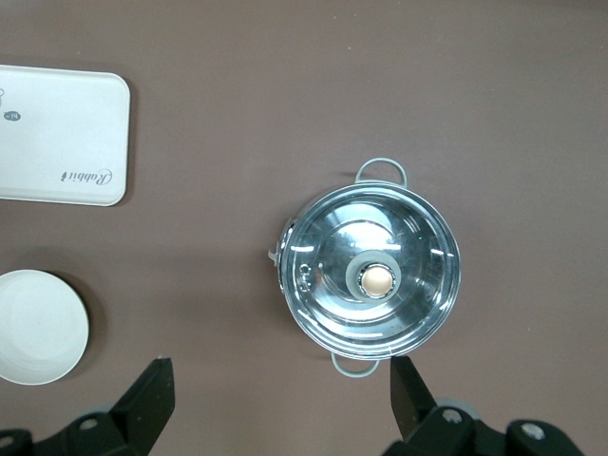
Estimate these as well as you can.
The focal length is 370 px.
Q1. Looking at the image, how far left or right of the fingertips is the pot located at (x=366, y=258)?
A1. Roughly 8.8 cm right.

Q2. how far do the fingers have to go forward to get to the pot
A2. I'd say 29.4 cm.

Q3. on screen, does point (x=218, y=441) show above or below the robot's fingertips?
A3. In the photo, point (x=218, y=441) is below the robot's fingertips.

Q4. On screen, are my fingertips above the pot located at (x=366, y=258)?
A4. No.

